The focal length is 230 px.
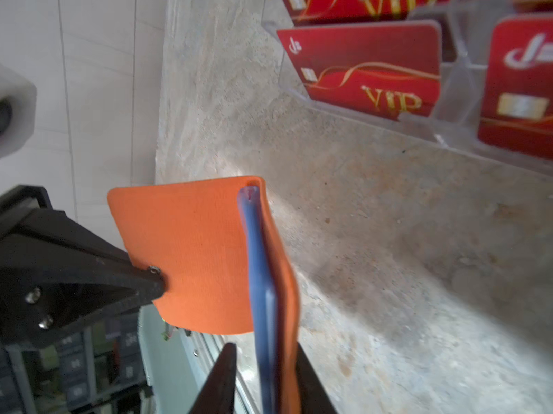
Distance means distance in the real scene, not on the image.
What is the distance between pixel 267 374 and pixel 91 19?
25.54 inches

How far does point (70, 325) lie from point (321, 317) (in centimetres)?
16.2

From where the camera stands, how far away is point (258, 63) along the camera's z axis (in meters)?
0.232

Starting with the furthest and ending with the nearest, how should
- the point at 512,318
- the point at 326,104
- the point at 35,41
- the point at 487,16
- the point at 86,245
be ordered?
the point at 35,41 > the point at 326,104 > the point at 86,245 > the point at 512,318 > the point at 487,16

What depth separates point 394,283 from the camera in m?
0.135

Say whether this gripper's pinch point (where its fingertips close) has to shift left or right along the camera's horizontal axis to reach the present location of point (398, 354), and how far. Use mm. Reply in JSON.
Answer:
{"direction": "right", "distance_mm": 78}

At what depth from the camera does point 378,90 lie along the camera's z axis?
0.389ft

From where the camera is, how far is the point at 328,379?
6.61 inches

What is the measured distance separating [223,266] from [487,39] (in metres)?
0.129

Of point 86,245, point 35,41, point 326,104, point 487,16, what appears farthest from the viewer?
point 35,41

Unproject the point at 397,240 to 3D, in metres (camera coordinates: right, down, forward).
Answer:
(0.067, 0.018, 0.135)

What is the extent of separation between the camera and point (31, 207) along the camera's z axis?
13.6 centimetres

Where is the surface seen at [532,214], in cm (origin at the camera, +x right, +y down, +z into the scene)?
(9.8, 0.3, 9.8)

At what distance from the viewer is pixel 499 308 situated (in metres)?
0.103

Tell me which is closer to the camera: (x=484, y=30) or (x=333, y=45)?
(x=484, y=30)

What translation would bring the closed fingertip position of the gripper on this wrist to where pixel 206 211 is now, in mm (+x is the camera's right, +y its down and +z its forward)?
(-27, -54, 24)

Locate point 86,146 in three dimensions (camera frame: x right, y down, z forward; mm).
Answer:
(-441, -132, 515)

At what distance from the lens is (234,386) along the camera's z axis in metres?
0.075

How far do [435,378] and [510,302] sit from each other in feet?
0.165

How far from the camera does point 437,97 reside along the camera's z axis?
9.9 cm

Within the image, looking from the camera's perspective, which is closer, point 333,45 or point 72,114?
point 333,45

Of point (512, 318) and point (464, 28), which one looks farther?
point (512, 318)

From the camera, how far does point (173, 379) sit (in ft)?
1.537

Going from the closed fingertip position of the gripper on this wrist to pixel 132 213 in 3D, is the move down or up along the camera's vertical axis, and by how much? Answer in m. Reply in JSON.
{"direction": "up", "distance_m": 0.054}

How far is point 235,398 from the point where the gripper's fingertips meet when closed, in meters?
0.243

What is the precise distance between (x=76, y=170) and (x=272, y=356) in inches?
26.08
